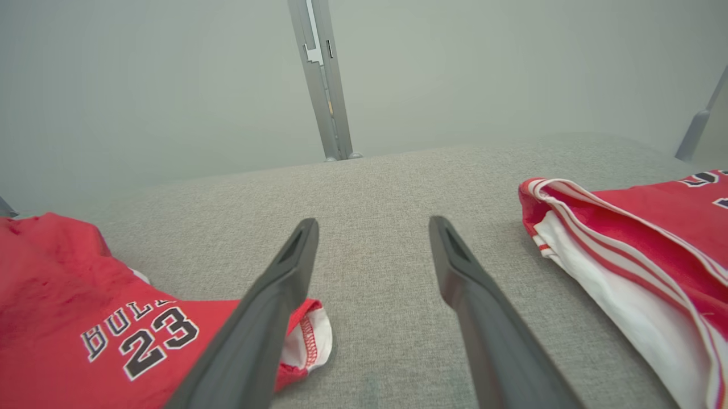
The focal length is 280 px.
I need to know: is pixel [596, 280] nearer the camera than pixel [260, 104] is?
Yes.
Compare pixel [632, 114] with pixel [182, 288]: which one is closer to the camera?
Pixel [182, 288].
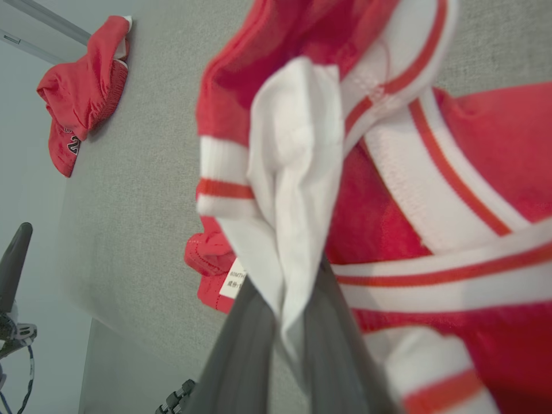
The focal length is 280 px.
I need to know: is pixel [22, 144] nearer the camera than pixel [75, 80] is?
No.
Compare pixel [64, 317] with pixel [138, 305]: which one is closer to the camera?
Pixel [138, 305].
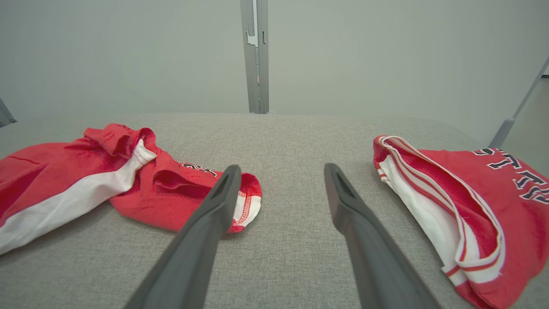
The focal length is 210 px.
I need to know: is pixel [185, 131] nearer the camera than pixel [236, 294] is?
No.
Compare pixel [61, 229] with pixel [276, 131]: which one is closer to the camera?
Pixel [61, 229].
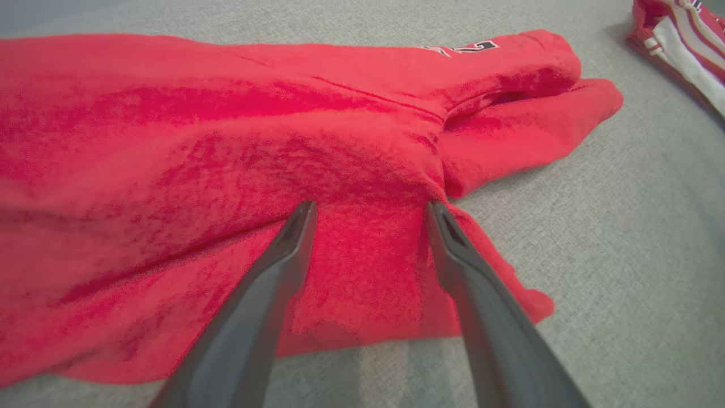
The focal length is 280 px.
I need to know: is pixel [609, 374] nearer the camera than pixel [636, 76] is?
Yes.
Compare pixel [661, 46] with pixel [531, 228]: which one is closer to the camera?
Pixel [531, 228].
